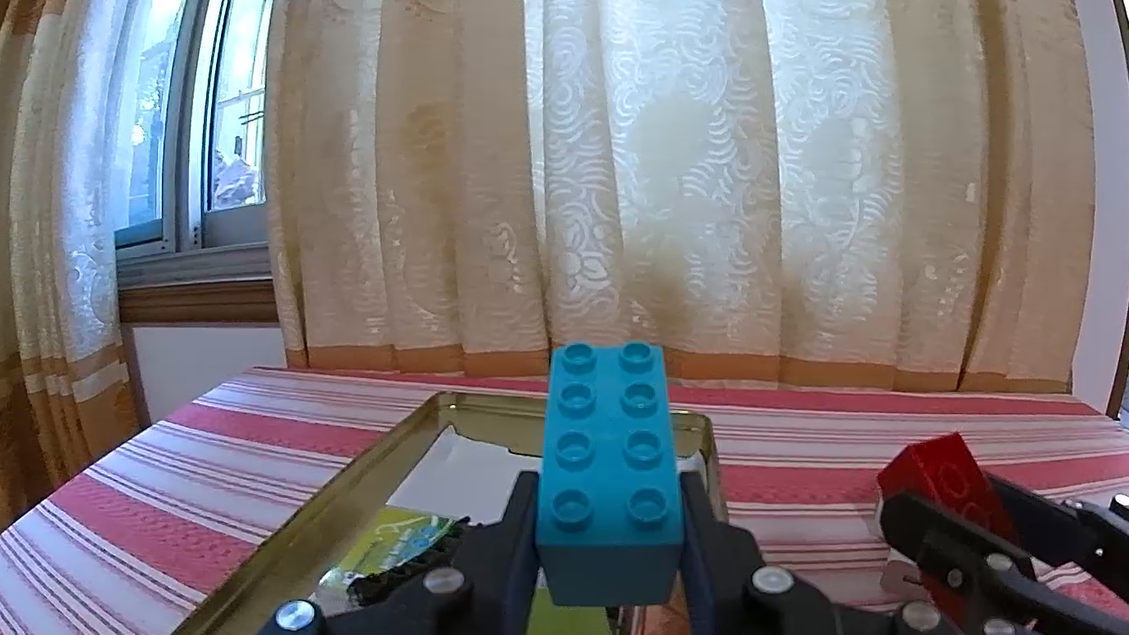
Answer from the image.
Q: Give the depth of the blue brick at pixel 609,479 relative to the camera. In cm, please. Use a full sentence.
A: The depth of the blue brick at pixel 609,479 is 10.7 centimeters.
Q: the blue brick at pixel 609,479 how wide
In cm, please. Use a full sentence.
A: The blue brick at pixel 609,479 is approximately 3.1 centimeters in width.
